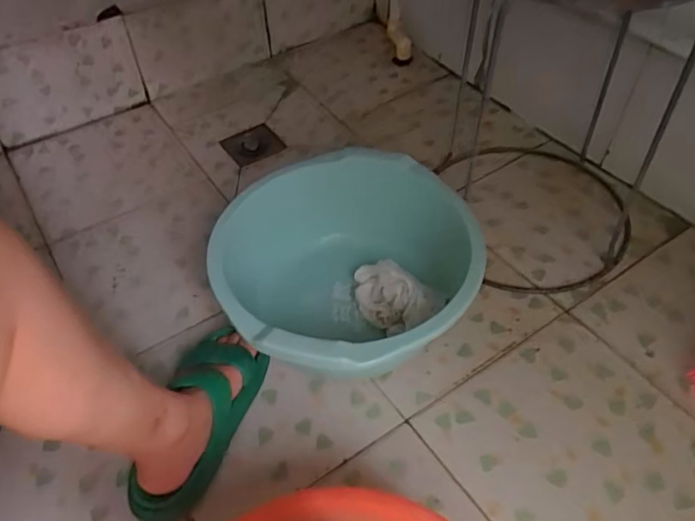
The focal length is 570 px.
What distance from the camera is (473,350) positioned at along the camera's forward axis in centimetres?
80.7

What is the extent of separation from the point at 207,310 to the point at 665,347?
2.183 ft

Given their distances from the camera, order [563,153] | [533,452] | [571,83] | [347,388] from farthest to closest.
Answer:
[571,83] → [563,153] → [347,388] → [533,452]

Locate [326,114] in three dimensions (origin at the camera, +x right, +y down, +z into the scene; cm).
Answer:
(-4.4, -30.8, 119.4)

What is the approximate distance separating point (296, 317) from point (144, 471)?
31.6 cm

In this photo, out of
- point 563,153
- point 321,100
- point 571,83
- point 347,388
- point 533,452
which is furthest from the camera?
point 571,83

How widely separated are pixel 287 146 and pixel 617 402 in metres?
0.760

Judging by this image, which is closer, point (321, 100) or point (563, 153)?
point (563, 153)

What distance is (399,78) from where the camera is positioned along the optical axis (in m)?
1.303

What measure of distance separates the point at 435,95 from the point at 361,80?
0.169 m

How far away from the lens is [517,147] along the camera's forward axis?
1118mm

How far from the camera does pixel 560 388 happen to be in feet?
2.497

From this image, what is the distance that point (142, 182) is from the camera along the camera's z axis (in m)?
1.093

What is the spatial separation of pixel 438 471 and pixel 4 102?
102.2cm

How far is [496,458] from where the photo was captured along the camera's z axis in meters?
0.699

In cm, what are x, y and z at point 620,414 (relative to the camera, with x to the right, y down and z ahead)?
(35.5, 20.0, 73.9)

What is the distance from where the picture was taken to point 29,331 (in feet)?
1.339

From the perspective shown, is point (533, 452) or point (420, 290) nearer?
point (533, 452)

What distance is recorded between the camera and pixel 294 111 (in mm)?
1194

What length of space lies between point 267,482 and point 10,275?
0.429 m

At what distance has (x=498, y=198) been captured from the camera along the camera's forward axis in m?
1.019

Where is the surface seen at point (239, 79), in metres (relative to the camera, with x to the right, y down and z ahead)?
(-0.246, -0.415, 1.297)
